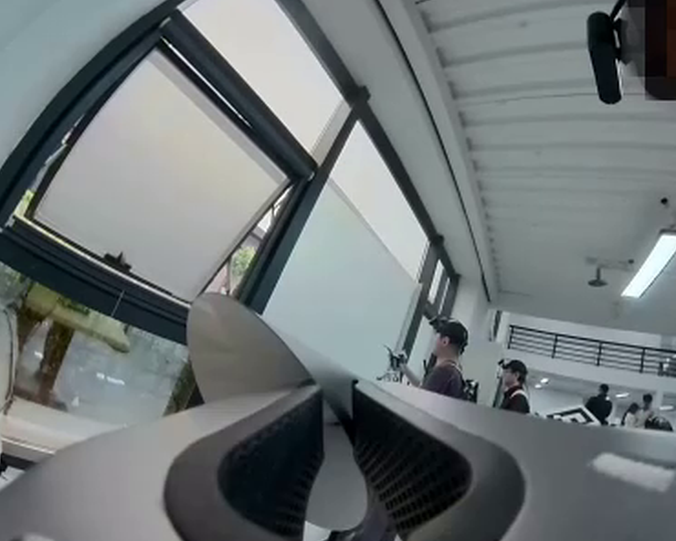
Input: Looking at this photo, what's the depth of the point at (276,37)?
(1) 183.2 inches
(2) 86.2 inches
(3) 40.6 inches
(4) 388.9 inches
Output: 3
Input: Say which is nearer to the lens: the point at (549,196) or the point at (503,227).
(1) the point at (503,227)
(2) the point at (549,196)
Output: 2
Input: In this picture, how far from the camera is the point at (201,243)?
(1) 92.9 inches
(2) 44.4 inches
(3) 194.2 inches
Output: 2
